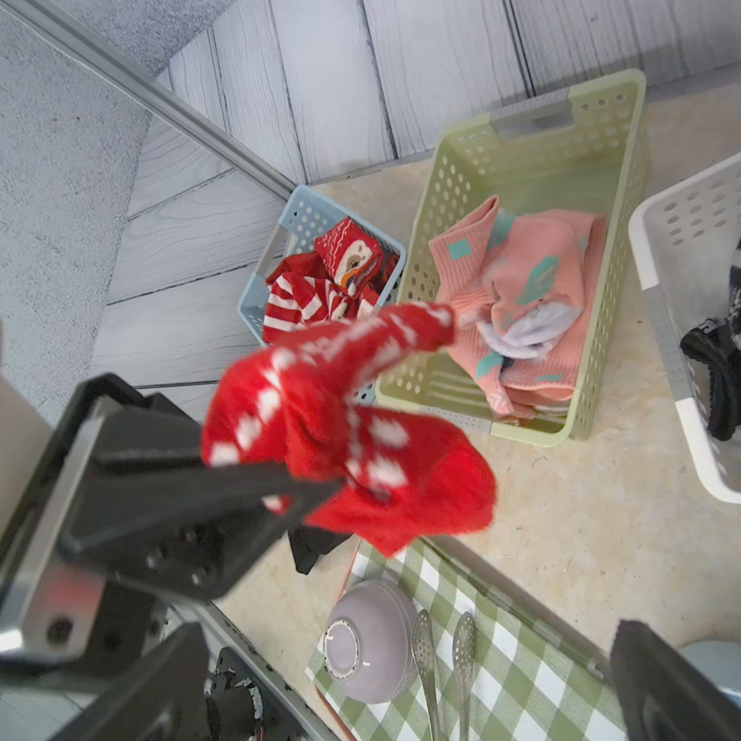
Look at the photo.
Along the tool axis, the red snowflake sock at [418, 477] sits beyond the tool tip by 4.5 cm.
